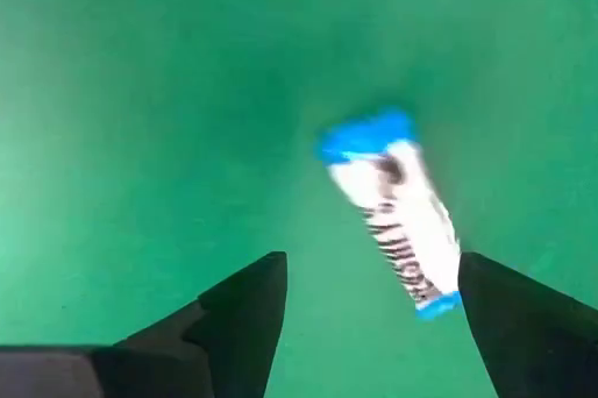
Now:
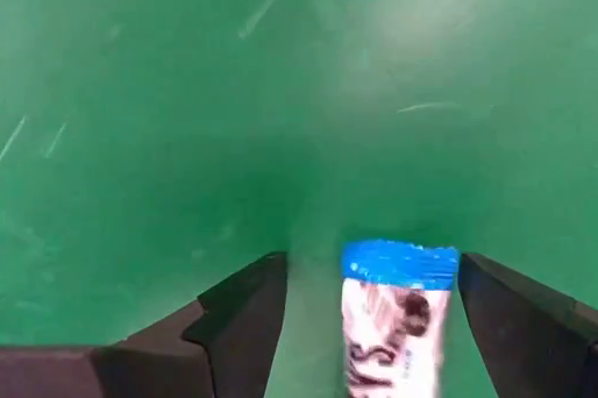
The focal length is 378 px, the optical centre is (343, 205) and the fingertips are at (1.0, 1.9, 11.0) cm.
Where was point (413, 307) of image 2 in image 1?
[390, 167]
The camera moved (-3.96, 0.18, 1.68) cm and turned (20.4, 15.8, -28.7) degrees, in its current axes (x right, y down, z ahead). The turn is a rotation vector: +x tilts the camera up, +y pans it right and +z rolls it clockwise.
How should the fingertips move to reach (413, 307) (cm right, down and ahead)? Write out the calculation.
Same point in image 1: (390, 167)
Lens distortion: small
Without the rotation = (390, 167) rotated by (-20.4, -15.8, 28.7) degrees = (267, 301)
Disparity in x = 267 - 413 = -146 px
Pixels from centre = 267 - 343 = -76 px
Depth = (focal length * move right - pixels from centre * move ahead) / disparity = (378 * (-3.96) - (-76) * 1.68) / (-146) = (-1496.88 - (-127.68)) / (-146) = -1369.2 / (-146) = 9.4 cm
Right of the camera = (x - centre x) * depth / focal length = (413 - 343) * 9.4 / 378 = 1.7 cm
Down from the camera = (y - centre y) * depth / focal length = (307 - 205) * 9.4 / 378 = 2.5 cm
From the fingertips = (right, down, depth) - fingertips = (1.7, 2.5, 9.4) - (1.0, 1.9, 11.0) = (0.7, 0.6, -1.6) cm
Between the fingers? yes
